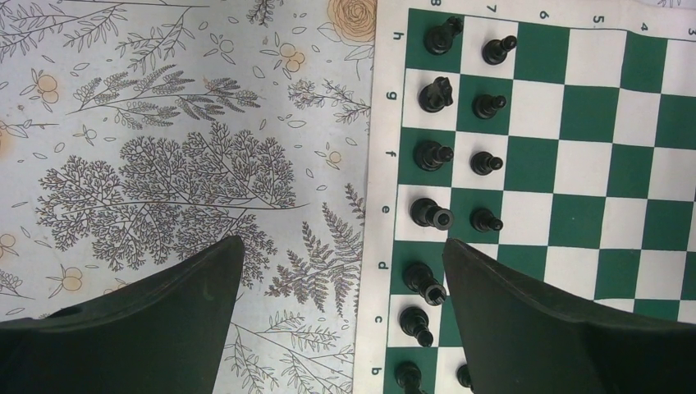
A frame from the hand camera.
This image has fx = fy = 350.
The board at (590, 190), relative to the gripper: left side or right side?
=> My answer: right.
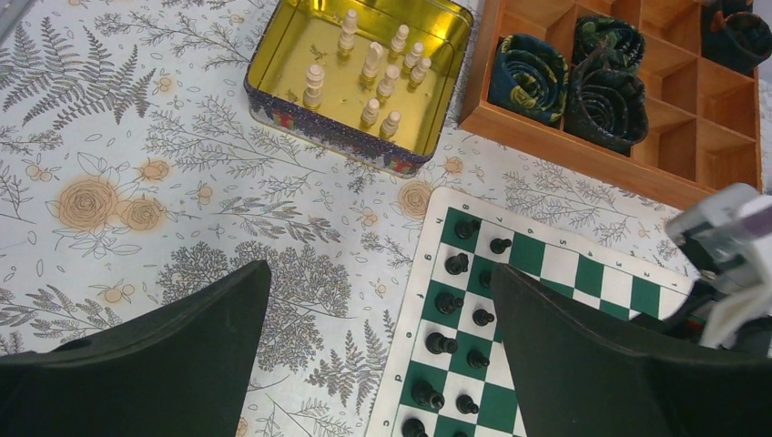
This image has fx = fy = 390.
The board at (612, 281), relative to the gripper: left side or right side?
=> My answer: right.
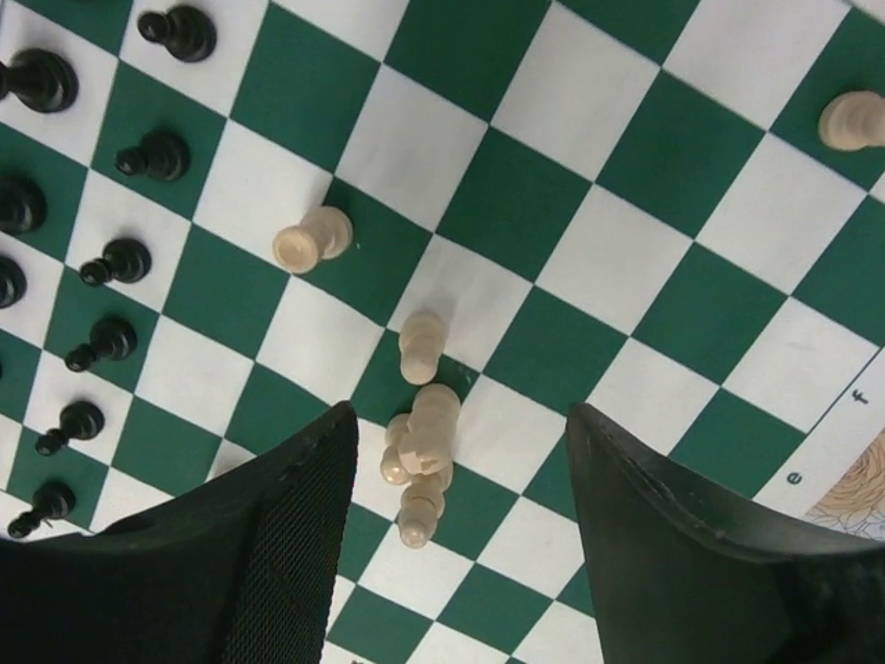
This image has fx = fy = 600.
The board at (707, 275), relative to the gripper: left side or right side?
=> My answer: right.
